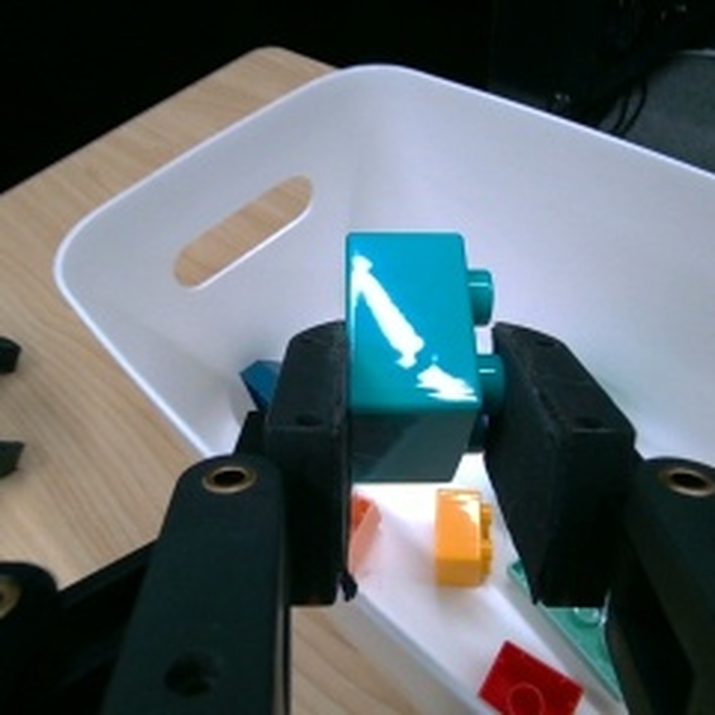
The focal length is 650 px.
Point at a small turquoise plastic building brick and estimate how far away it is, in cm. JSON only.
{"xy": [424, 382], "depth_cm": 9.6}
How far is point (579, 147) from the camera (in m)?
0.25
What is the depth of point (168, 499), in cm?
34.0
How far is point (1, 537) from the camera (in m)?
0.34
